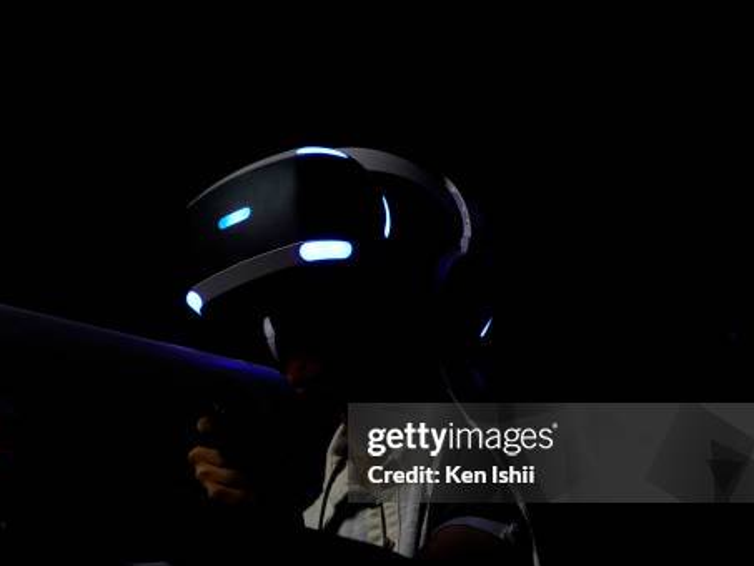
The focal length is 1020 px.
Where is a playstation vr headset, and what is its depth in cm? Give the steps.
Location: (338, 247)
Edges: (192, 237), (485, 257)
Span in pixels = sqrt((485 - 192)^2 + (257 - 237)^2) = 294 px
Actual span: about 25.4 cm
Depth = focal length * actual span / span in pixels = 1020 * 25.4 / 294 = 88.1 cm
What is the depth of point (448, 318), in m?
0.887
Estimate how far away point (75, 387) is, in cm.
72.5
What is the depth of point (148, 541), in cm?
66.2
